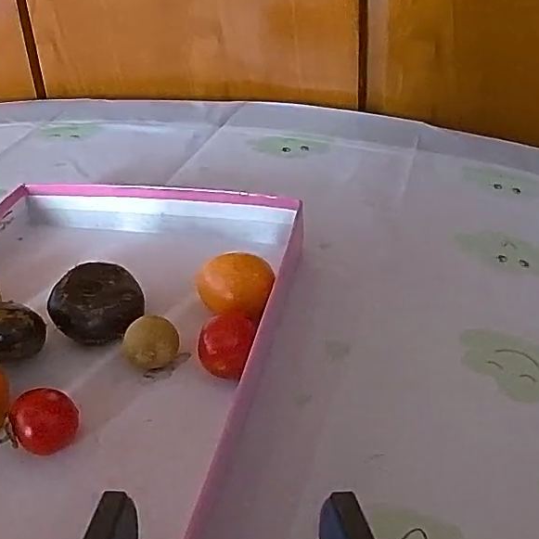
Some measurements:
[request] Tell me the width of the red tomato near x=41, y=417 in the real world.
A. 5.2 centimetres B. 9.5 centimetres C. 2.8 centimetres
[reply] C
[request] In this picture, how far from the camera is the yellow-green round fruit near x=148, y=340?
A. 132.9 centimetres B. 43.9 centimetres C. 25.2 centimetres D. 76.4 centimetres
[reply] C
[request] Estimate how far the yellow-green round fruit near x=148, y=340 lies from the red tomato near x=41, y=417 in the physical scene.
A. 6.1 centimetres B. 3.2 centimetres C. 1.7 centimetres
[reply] A
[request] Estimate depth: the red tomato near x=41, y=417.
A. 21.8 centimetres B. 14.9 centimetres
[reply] A
